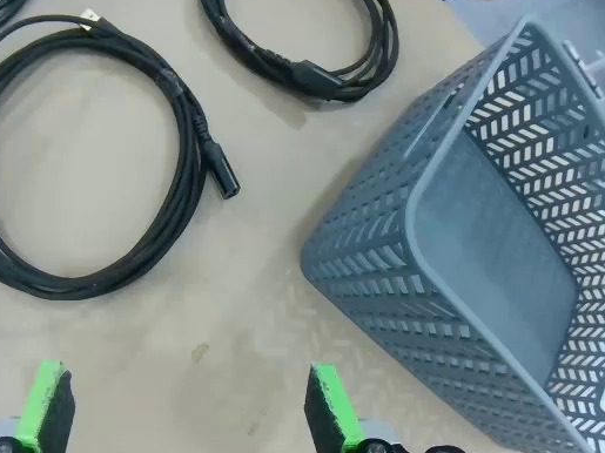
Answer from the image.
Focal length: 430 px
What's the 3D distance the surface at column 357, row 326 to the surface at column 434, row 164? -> 14.9 centimetres
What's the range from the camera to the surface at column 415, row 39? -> 35.9 centimetres
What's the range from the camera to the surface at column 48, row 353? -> 20.3 centimetres
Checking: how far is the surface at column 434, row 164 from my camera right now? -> 17.1 centimetres
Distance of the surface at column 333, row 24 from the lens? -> 32.2 centimetres
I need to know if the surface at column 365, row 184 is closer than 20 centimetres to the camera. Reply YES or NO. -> NO
